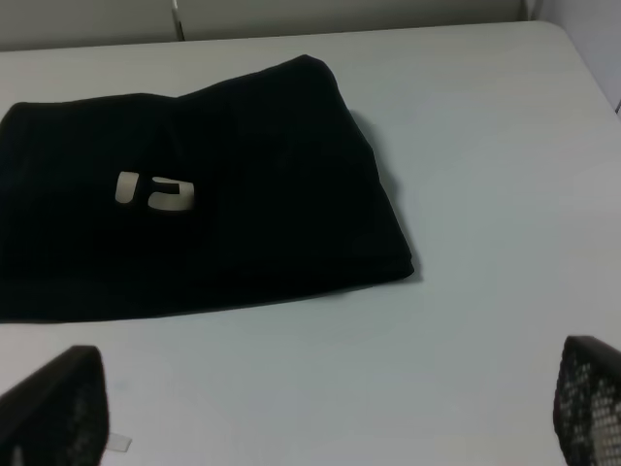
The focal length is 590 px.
Tell me how far it is between point (277, 21) and point (513, 325). I need it in cm. Return JSON. Answer: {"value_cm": 46.2}
For this photo, is point (224, 388) or point (563, 228) closer to the camera? Return JSON. Answer: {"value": "point (224, 388)"}
What's the camera's distance to point (238, 358)? I need it in cm. Return JSON. Answer: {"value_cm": 41.4}
Is point (277, 21) in front of point (282, 201), as seen from the camera? Return JSON. Answer: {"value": false}
Which is nearer in depth, point (513, 325) or point (57, 207)? Return JSON. Answer: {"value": "point (513, 325)"}
